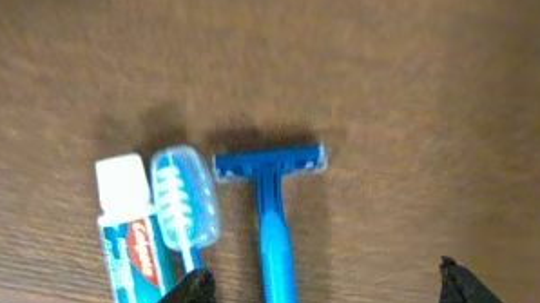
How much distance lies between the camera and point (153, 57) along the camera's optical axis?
0.249 metres

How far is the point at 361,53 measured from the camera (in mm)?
239

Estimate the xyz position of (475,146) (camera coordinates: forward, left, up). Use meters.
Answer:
(0.232, -0.083, 0.002)

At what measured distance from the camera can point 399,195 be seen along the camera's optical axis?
234 millimetres

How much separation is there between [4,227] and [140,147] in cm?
6.3

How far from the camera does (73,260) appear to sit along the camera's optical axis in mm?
249

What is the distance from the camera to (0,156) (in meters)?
0.255

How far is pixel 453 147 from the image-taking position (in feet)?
0.763

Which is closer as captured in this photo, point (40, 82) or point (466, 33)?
point (466, 33)

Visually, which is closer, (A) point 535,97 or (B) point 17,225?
(A) point 535,97

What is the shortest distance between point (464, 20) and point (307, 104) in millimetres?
74

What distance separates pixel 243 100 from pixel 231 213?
0.045 metres

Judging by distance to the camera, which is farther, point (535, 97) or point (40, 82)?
point (40, 82)

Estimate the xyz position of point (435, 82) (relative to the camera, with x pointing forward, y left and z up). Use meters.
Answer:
(0.235, -0.068, 0.028)

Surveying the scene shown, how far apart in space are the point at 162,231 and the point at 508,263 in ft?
0.437

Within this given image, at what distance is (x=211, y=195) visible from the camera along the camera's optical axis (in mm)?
226

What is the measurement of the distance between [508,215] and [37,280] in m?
0.189

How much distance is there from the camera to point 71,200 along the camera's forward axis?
0.820ft

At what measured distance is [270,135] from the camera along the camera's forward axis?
0.789ft

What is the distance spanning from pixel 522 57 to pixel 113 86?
0.558 feet

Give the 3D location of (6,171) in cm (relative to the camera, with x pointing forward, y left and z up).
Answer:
(25.4, 10.6, -0.7)
